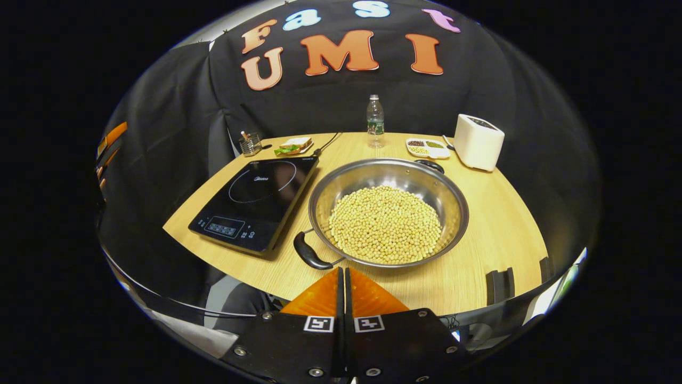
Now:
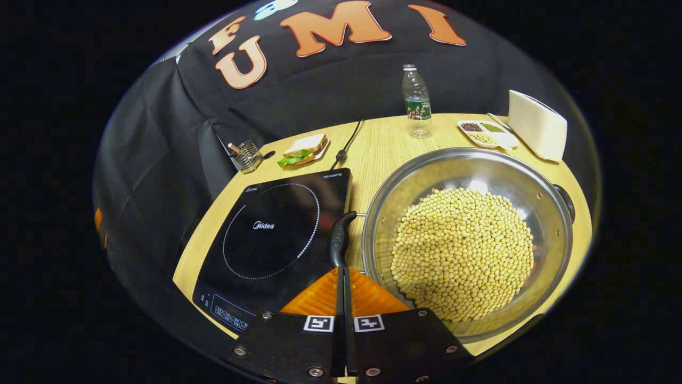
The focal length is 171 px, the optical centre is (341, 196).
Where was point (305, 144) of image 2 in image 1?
[295, 142]
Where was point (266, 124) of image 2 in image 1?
[268, 123]
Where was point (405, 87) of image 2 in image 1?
[368, 111]
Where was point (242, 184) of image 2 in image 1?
[244, 162]
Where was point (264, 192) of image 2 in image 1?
[263, 164]
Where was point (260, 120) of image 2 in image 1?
[264, 119]
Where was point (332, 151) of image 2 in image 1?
[313, 149]
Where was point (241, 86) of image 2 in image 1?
[257, 88]
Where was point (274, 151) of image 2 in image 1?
[271, 144]
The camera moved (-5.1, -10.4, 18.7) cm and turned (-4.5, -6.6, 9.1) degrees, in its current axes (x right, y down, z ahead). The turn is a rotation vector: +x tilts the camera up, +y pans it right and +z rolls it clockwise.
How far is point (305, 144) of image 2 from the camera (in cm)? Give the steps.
In image 1: (295, 142)
Lens distortion: too large to triangulate
Depth by eye ≈ 43.9 cm
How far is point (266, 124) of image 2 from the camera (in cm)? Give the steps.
In image 1: (268, 123)
Lens distortion: too large to triangulate
Depth by eye ≈ 71.5 cm
